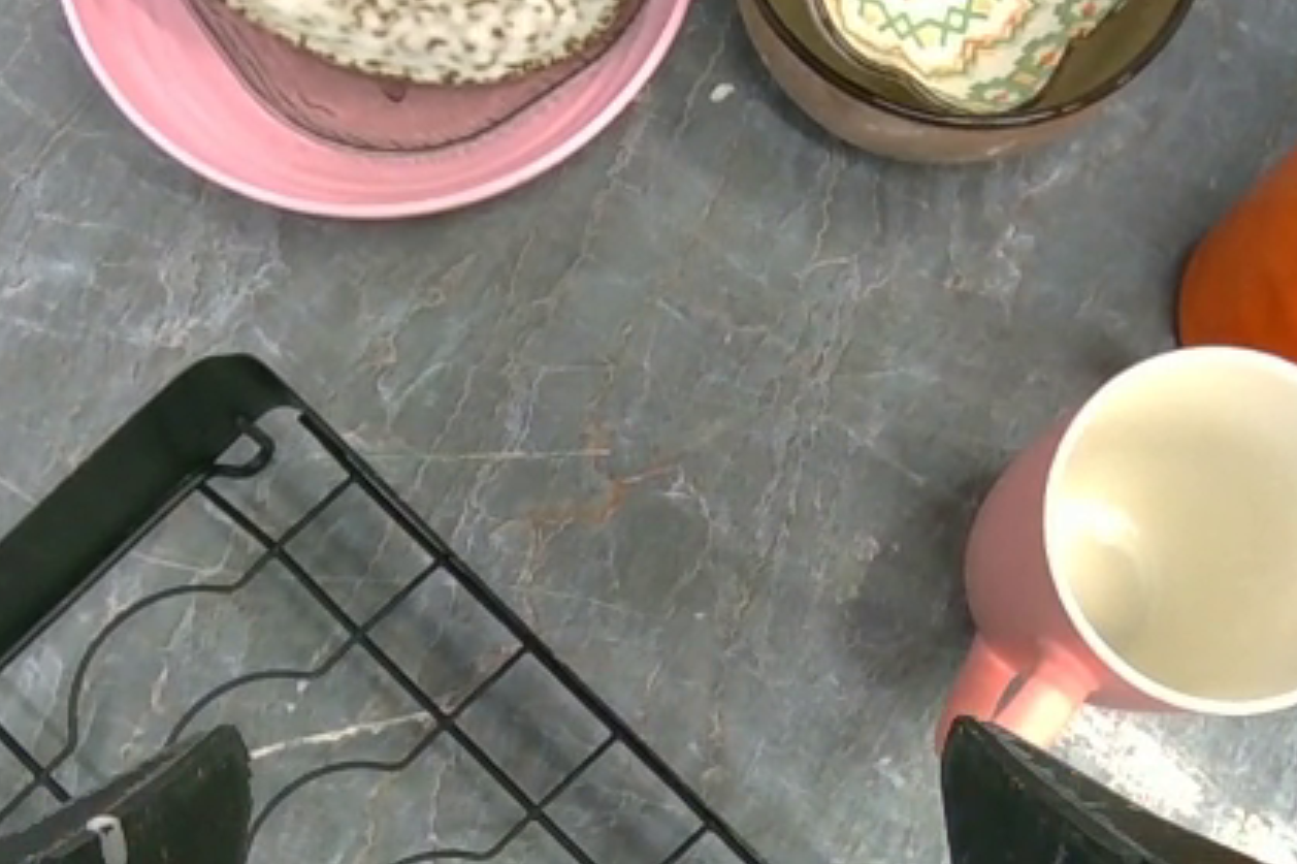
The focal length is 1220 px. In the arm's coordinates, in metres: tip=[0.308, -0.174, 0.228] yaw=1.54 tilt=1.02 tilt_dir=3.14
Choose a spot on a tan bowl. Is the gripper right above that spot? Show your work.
Tan bowl: at (874, 109)
Going straight down, the gripper lands at: (631, 768)
Error right in the picture ≈ 0.068 m
Error up in the picture ≈ 0.174 m
Picture right, in the arm's axes = (cos(yaw), sin(yaw)) = (cos(1.54), sin(1.54)) = (0.031, 1.000)
Picture up, in the arm's axes = (-sin(yaw), cos(yaw)) = (-1.000, 0.031)
Move = error right × picture right + error up × picture up = 0.068 × (0.031, 1.000) + 0.174 × (-1.000, 0.031) = (-0.172, 0.073) m
New position = tip + move = (0.308, -0.174) + (-0.172, 0.073) = (0.136, -0.101) m
Length of the move = √((-0.172)² + 0.073²) = 0.187 m
Lined up (within 0.02 m)? 0.187 ≥ 0.02, so no
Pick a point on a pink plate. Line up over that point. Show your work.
Pink plate: at (165, 72)
Going straight down, the gripper lands at: (631, 768)
Error right in the picture ≈ -0.138 m
Error up in the picture ≈ 0.208 m
Picture right, in the arm's axes = (cos(yaw), sin(yaw)) = (cos(1.54), sin(1.54)) = (0.031, 1.000)
Picture up, in the arm's axes = (-sin(yaw), cos(yaw)) = (-1.000, 0.031)
Move = error right × picture right + error up × picture up = -0.138 × (0.031, 1.000) + 0.208 × (-1.000, 0.031) = (-0.212, -0.132) m
New position = tip + move = (0.308, -0.174) + (-0.212, -0.132) = (0.096, -0.306) m
Length of the move = √((-0.212)² + (-0.132)²) = 0.250 m
Already lined up (within 0.02 m)? 0.250 ≥ 0.02, so no
